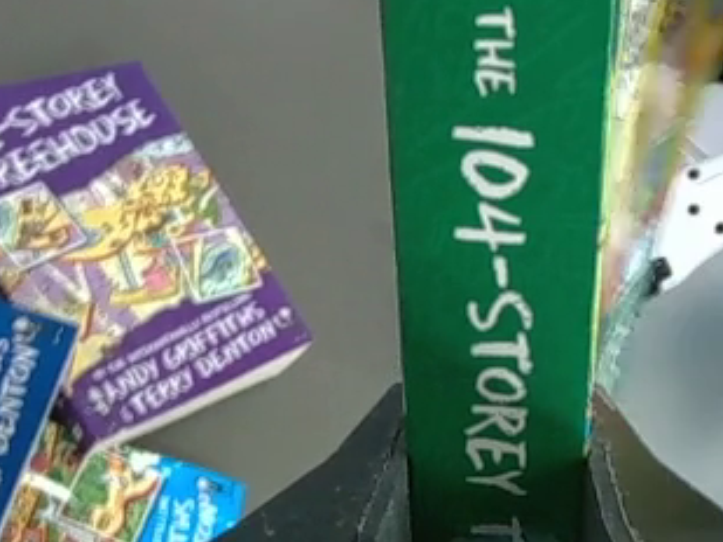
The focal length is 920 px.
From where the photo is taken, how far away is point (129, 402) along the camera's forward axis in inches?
18.11

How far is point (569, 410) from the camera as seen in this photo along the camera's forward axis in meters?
0.102

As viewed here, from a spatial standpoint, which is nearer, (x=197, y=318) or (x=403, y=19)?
(x=403, y=19)

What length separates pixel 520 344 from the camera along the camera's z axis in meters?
0.099

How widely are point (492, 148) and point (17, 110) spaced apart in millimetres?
469

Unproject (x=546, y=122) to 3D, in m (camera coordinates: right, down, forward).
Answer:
(0.018, -0.014, 0.086)

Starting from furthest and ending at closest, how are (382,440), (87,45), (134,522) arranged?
(87,45)
(134,522)
(382,440)

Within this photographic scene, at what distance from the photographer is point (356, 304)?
1.982 ft

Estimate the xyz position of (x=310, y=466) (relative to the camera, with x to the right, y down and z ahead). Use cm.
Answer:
(-2.8, 11.3, 53.8)

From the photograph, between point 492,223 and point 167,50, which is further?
point 167,50

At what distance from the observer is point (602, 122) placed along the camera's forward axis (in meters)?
0.084

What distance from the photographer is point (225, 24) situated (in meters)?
0.639

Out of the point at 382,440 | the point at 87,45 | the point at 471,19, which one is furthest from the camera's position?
the point at 87,45

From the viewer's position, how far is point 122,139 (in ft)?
1.747

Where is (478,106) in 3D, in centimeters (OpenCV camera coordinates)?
(1.1, -1.6, 8.6)

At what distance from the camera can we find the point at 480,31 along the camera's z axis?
0.083 m

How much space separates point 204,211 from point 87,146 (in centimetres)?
7.0

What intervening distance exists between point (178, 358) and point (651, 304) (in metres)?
0.439

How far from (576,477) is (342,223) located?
1.710 feet

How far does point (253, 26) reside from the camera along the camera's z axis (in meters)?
0.653

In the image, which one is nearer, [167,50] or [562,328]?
[562,328]

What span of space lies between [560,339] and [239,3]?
0.600 meters

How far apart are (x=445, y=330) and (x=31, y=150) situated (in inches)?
17.57
